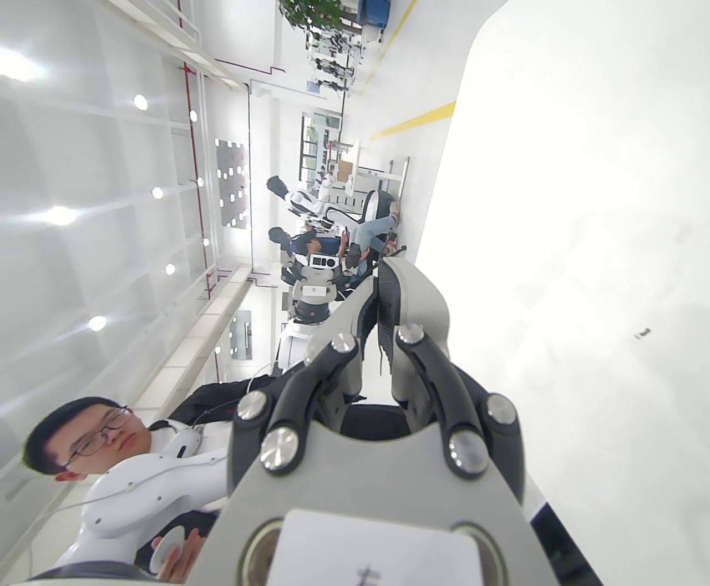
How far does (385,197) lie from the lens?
2.91 m

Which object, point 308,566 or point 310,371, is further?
point 310,371

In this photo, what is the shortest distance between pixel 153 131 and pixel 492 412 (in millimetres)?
7099

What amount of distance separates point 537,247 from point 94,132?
6.23 m

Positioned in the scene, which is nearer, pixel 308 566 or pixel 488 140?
pixel 308 566

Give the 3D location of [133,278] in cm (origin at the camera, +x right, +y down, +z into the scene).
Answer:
(-453.8, 8.9, 462.4)

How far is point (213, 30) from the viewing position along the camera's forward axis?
5.25m

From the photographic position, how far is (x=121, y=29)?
4.12 metres

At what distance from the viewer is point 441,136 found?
2.05 m

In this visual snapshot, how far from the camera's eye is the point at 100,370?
424.6 centimetres

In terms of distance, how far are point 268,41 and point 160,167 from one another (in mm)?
3592

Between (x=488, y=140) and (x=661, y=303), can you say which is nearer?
(x=661, y=303)

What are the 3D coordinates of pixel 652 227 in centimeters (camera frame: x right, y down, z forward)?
(23.0, -3.9, 20.5)

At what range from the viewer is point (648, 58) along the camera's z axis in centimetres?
21.5

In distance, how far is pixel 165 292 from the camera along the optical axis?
214.12 inches

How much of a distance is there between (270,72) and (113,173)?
3854 millimetres

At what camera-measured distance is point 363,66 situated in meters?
5.29

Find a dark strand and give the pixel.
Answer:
[380,355]
